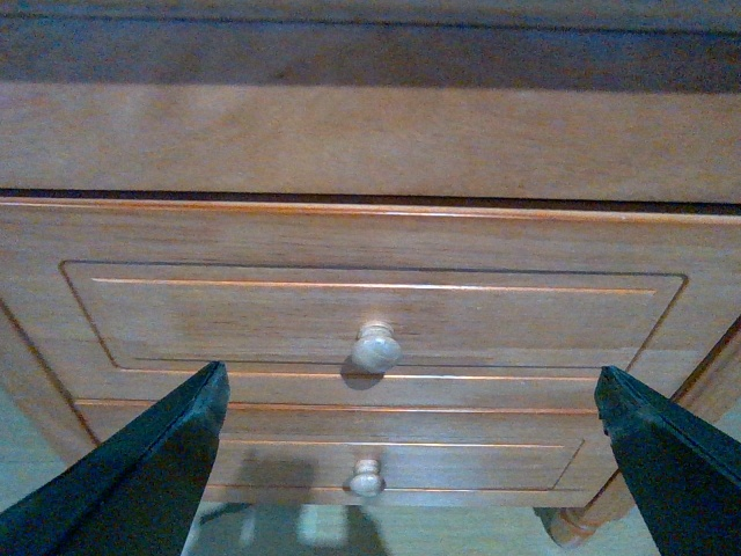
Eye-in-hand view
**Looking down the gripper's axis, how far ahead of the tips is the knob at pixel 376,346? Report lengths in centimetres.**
10.4

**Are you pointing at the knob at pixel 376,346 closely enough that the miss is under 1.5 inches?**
No.

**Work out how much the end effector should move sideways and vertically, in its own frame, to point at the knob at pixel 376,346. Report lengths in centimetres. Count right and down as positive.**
[-0.5, 7.1]

